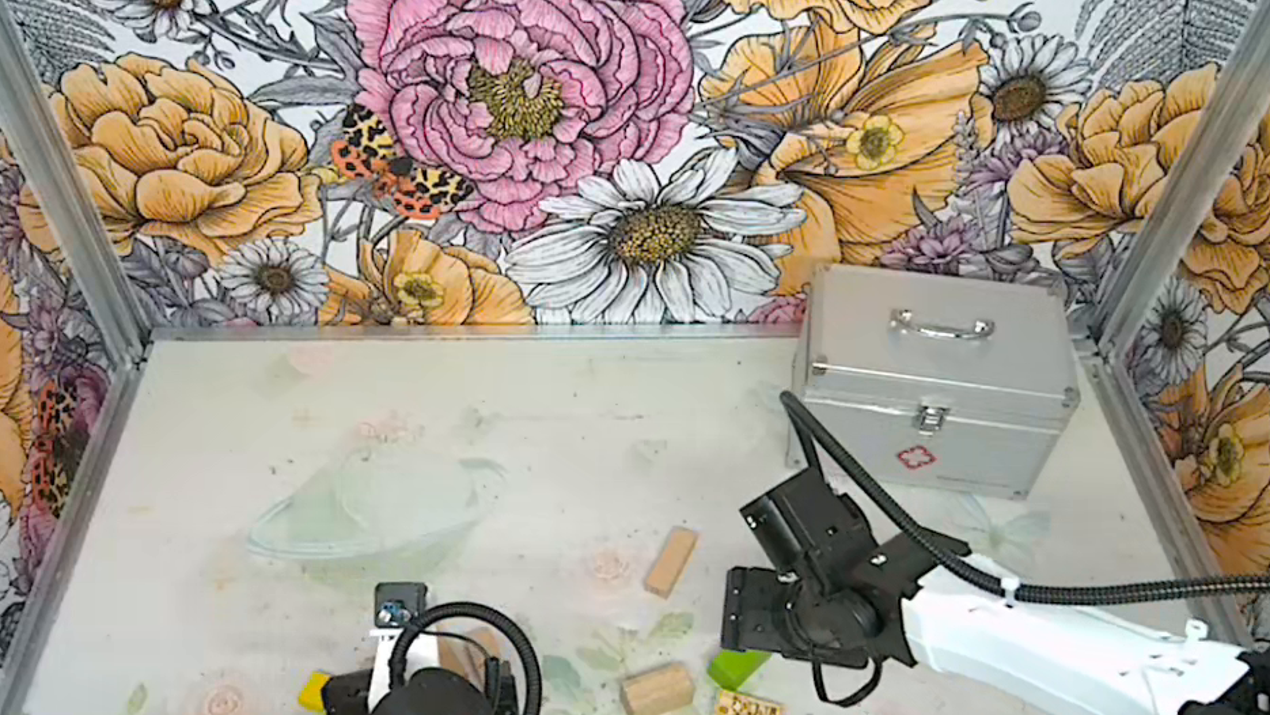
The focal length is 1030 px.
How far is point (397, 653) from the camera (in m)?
0.684
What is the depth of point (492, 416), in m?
1.157
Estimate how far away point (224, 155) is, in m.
1.085
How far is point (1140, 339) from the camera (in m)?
1.235
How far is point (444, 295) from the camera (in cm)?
124.2
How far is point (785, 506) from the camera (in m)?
0.719
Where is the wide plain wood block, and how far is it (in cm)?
(651, 688), 92.0 cm
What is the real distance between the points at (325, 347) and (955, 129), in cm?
75.1
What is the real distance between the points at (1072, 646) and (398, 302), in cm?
89.5
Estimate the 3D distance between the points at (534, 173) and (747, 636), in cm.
55.4
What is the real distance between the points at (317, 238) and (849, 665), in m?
0.746
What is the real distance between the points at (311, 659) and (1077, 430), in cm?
77.0
